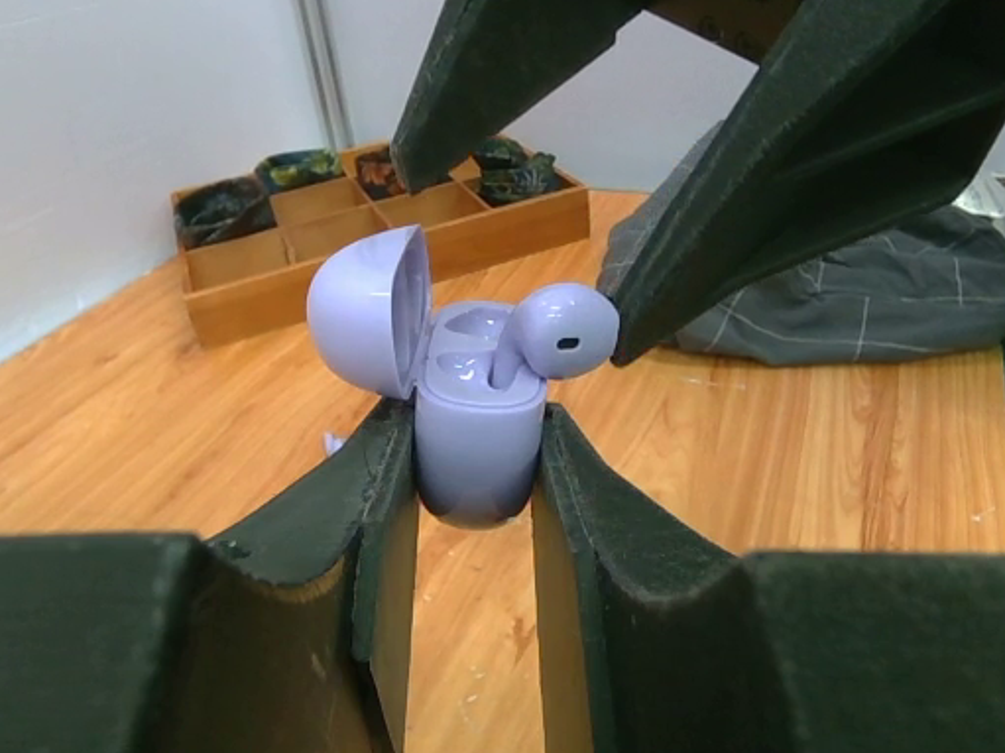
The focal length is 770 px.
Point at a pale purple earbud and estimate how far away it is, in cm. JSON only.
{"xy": [561, 333], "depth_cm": 11.7}
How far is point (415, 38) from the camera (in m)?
0.894
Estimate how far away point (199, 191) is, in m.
0.711
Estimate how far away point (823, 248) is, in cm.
14.0
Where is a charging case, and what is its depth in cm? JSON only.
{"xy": [378, 333], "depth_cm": 11.2}
